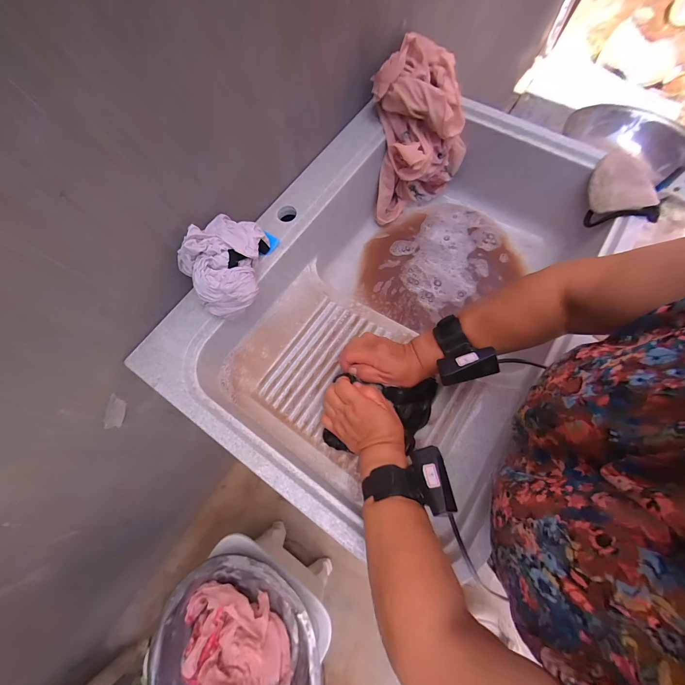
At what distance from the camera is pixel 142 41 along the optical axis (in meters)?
0.27

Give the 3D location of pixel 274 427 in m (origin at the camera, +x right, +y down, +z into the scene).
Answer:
(-0.112, 0.140, 0.476)

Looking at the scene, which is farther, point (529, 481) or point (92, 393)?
point (92, 393)

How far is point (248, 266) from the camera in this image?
17.47 inches

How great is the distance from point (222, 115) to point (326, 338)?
348 mm

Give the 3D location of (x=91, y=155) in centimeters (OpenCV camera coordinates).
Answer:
(-24.3, -18.1, 28.0)

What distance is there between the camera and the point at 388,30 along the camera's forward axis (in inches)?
23.41

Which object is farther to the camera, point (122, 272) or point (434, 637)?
point (122, 272)

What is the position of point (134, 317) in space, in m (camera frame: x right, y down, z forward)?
(-0.294, -0.035, 0.408)

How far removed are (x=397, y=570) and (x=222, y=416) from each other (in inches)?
11.45

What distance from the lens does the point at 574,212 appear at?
592 mm

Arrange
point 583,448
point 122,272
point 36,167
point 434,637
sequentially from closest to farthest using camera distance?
point 434,637
point 583,448
point 36,167
point 122,272

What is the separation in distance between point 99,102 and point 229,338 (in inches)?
13.36

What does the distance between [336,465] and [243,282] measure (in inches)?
12.05

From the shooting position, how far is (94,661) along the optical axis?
91.7cm

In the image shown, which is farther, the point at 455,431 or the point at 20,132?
the point at 455,431

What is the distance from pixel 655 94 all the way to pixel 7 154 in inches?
114.63

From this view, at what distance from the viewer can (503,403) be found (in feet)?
1.42

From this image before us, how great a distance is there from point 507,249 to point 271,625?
1.00 meters

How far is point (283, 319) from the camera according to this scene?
0.55m

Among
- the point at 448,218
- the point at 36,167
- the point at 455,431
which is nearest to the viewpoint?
the point at 36,167

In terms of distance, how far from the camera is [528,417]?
0.939ft

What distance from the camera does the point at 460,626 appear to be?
21.9 cm
